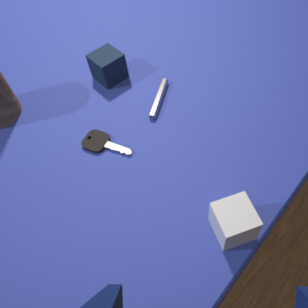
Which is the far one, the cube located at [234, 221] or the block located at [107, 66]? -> Between the cube located at [234, 221] and the block located at [107, 66], the one lying at greater depth is the block.
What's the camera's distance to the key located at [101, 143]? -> Measured from the camera, the key located at [101, 143] is 11.0in away.
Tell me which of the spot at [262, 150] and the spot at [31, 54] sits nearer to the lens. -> Weighing the spot at [262, 150] against the spot at [31, 54] for camera distance, the nearer is the spot at [262, 150].
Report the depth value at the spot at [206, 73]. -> The distance between the camera and the spot at [206, 73] comes out to 12.9in.
